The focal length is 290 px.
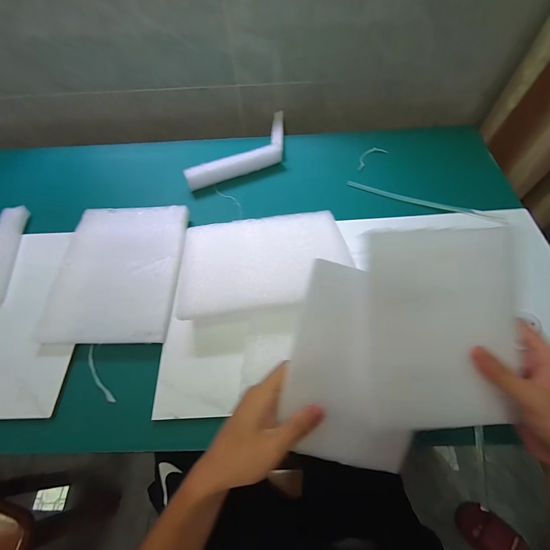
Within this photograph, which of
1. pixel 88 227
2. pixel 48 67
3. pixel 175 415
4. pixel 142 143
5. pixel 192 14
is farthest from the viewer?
pixel 142 143

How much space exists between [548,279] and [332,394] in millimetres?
416

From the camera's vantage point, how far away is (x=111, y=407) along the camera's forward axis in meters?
0.373

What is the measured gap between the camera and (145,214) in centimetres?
50.8

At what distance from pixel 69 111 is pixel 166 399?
2.543 ft

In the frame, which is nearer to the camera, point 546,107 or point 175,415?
point 175,415

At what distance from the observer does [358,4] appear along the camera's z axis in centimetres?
58.2

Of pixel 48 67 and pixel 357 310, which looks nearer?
pixel 357 310

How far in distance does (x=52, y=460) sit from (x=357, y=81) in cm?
177.3

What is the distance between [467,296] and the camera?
0.947 feet

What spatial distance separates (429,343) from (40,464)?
1581 millimetres

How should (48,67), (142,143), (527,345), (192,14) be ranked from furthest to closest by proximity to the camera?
1. (142,143)
2. (48,67)
3. (192,14)
4. (527,345)

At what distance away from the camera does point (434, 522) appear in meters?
0.888

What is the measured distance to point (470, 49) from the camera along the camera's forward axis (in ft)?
1.938

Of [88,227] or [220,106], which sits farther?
[220,106]

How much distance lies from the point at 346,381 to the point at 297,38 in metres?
0.712

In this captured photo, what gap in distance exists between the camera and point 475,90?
647mm

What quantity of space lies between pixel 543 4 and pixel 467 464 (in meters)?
1.164

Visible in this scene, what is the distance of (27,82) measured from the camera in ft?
2.261

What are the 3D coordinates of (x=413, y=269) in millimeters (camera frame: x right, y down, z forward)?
(148, -6, 310)

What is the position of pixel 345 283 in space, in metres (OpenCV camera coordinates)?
(0.069, 0.009, 0.286)

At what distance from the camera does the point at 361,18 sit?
60.0 cm

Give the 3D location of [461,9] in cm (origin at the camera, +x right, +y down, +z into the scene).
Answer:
(35.5, -50.4, 55.1)
